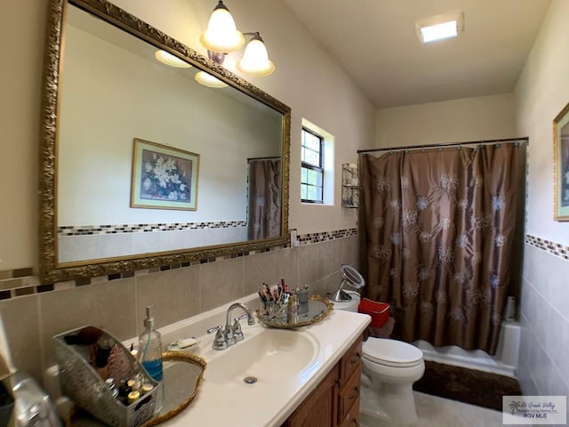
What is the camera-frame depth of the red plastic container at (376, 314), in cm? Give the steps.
Opposite edges: (358, 311), (390, 311)
Actual size across the view ~ 25.6 cm
Size in the image = 390 - 358 = 32 px
Focal length ~ 310 px
Depth = focal length * actual size / size in the image = 310 * 25.6 / 32 = 248.0 cm
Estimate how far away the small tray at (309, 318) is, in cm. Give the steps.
Opposite edges: (263, 326), (332, 304)
Actual size across the view ~ 33.6 cm
Size in the image = sqrt((332 - 263)**2 + (326 - 304)**2) = 72 px
Depth = focal length * actual size / size in the image = 310 * 33.6 / 72 = 144.7 cm
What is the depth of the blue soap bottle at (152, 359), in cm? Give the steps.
Opposite edges: (149, 305), (154, 413)
Actual size across the view ~ 30.8 cm
Size in the image = sqrt((154 - 149)**2 + (413 - 305)**2) = 108 px
Depth = focal length * actual size / size in the image = 310 * 30.8 / 108 = 88.4 cm
